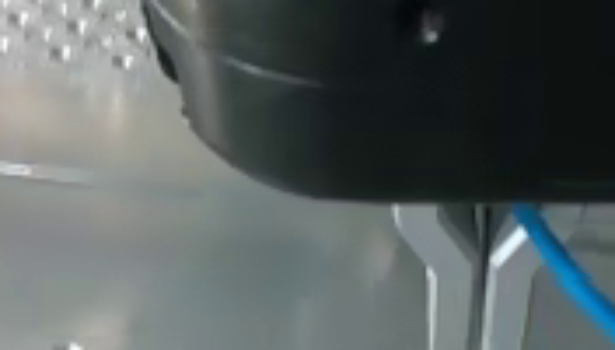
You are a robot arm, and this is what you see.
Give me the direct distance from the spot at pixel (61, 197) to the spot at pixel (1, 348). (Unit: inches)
2.4 in
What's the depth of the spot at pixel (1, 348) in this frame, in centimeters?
24.3 cm
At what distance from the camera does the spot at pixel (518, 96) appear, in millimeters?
82 mm
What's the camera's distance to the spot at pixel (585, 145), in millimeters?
85 mm
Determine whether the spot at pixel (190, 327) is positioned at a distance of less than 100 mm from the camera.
No
